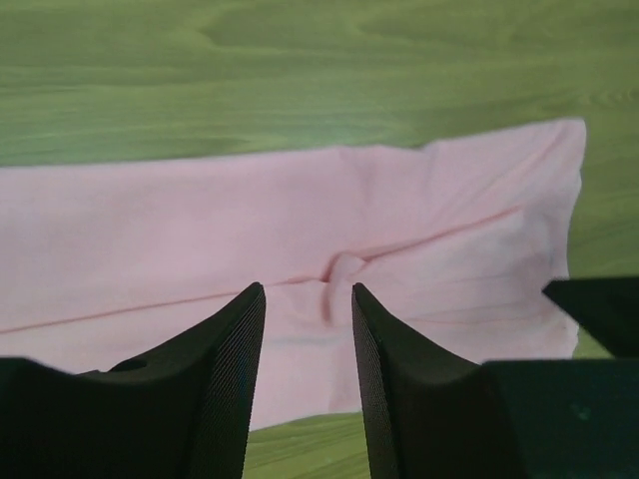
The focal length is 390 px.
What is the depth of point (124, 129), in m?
0.24
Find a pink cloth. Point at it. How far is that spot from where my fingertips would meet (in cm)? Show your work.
Where the fingertips would meet: at (306, 287), depth ≈ 14.9 cm
Pink cloth: at (121, 254), depth ≈ 24.7 cm
Ahead = object depth - fingertip depth = 24.7 - 14.9 = 9.8 cm
Right of the fingertips ≈ -12.2 cm
Down from the fingertips ≈ -1.0 cm
Distance = √(ahead² + right² + down²) = √(9.8² + (-12.2)² + (-1.0)²) = 15.7 cm
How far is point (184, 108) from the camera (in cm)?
24.9
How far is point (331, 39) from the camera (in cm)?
27.2
